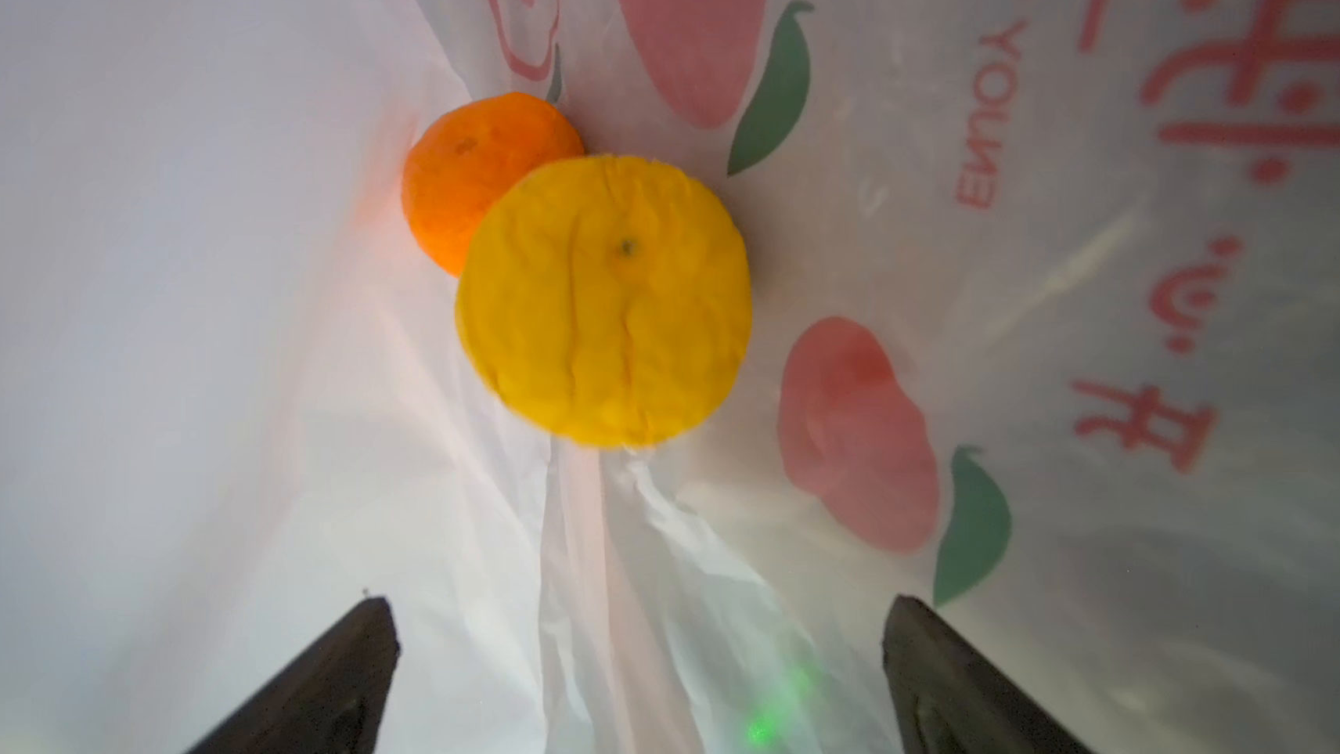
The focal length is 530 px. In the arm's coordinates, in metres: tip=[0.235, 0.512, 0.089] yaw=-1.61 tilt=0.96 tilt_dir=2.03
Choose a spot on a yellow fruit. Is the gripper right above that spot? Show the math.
Yellow fruit: at (605, 302)
Where the gripper would land: (874, 396)
Gap right in the picture ~ -0.046 m
Gap up in the picture ~ 0.021 m
Picture right, in the arm's axes = (cos(yaw), sin(yaw)) = (cos(-1.61), sin(-1.61)) = (-0.039, -0.999)
Picture up, in the arm's axes = (-sin(yaw), cos(yaw)) = (0.999, -0.039)
Move = gap right * picture right + gap up * picture up = -0.046 * (-0.039, -0.999) + 0.021 * (0.999, -0.039) = (0.023, 0.045) m
Goal = tip + move = (0.235, 0.512) + (0.023, 0.045) = (0.258, 0.557) m
Distance to move = sqrt(0.023**2 + 0.045**2) = 0.051 m
Lined up (within 0.02 m)? 0.051 >= 0.02, so no
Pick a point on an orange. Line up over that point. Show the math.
Orange: at (473, 171)
Where the gripper would land: (874, 396)
Gap right in the picture ~ -0.110 m
Gap up in the picture ~ 0.017 m
Picture right, in the arm's axes = (cos(yaw), sin(yaw)) = (cos(-1.61), sin(-1.61)) = (-0.039, -0.999)
Picture up, in the arm's axes = (-sin(yaw), cos(yaw)) = (0.999, -0.039)
Move = gap right * picture right + gap up * picture up = -0.110 * (-0.039, -0.999) + 0.017 * (0.999, -0.039) = (0.021, 0.109) m
Goal = tip + move = (0.235, 0.512) + (0.021, 0.109) = (0.256, 0.621) m
Distance to move = sqrt(0.021**2 + 0.109**2) = 0.111 m
Lined up before the move (within 0.02 m)? 0.111 >= 0.02, so no
